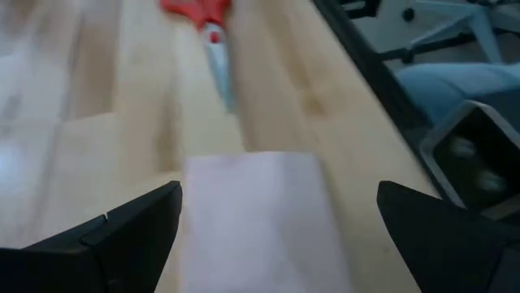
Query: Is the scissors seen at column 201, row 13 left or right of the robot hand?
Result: left
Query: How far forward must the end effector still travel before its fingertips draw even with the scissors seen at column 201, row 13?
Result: 20.1 cm
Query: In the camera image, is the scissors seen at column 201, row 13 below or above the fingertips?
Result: above
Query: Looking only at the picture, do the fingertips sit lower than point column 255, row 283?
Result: no
